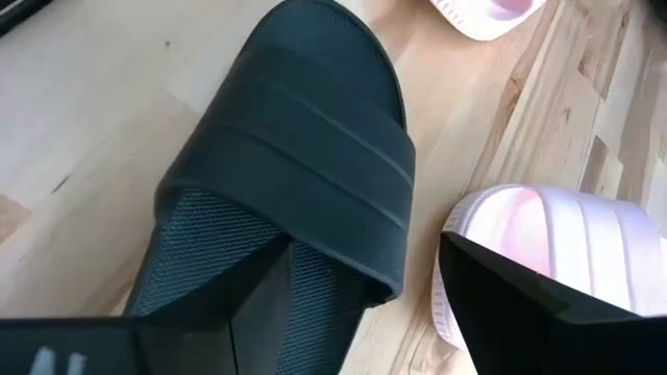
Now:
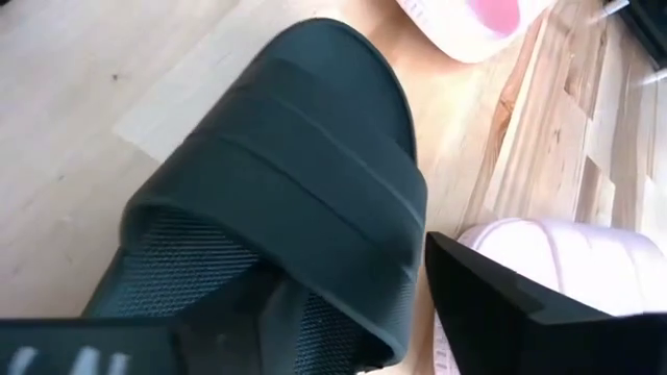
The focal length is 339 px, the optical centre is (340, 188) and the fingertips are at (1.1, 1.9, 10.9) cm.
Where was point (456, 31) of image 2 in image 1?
[471, 9]
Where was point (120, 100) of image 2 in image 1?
[172, 63]
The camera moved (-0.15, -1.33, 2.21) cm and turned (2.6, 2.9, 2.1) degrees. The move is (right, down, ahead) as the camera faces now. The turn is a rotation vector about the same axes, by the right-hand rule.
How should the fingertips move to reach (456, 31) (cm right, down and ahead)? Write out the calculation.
In image 1: (471, 9)
Lens distortion: small
Corrected for the turn = (471, 9) rotated by (-2.6, -2.9, -2.1) degrees = (443, 27)
Shift in x = 443 - 456 = -13 px
Pixels from centre = 443 - 340 = 103 px
Depth = (focal length * move right - pixels from centre * move ahead) / shift = (339 * (-0.15) - 103 * 2.21) / (-13) = (-50.85 - 227.63) / (-13) = -278.48 / (-13) = 21.4 cm
Right of the camera: about 7.5 cm
Down from the camera: about -10.1 cm
Offset = (right, down, depth) - fingertips = (7.5, -10.1, 21.4) - (1.1, 1.9, 10.9) = (6.4, -12.0, 10.5) cm
Would closing now pinch that exact spot? no
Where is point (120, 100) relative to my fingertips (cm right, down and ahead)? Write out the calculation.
In image 1: (172, 63)
Lens distortion: small
Corrected for the turn = (172, 63) rotated by (-2.6, -2.9, -2.1) degrees = (149, 84)
Shift in x = 149 - 120 = 29 px
Pixels from centre = 149 - 340 = -191 px
Depth = (focal length * move right - pixels from centre * move ahead) / shift = (339 * (-0.15) - (-191) * 2.21) / 29 = (-50.85 - (-422.11)) / 29 = 371.26 / 29 = 12.8 cm
Right of the camera = (x - centre x) * depth / focal length = (120 - 340) * 12.8 / 339 = -8.3 cm
Down from the camera = (y - centre y) * depth / focal length = (100 - 188) * 12.8 / 339 = -3.3 cm
Offset = (right, down, depth) - fingertips = (-8.3, -3.3, 12.8) - (1.1, 1.9, 10.9) = (-9.4, -5.2, 1.9) cm
Would closing now pinch that exact spot? no
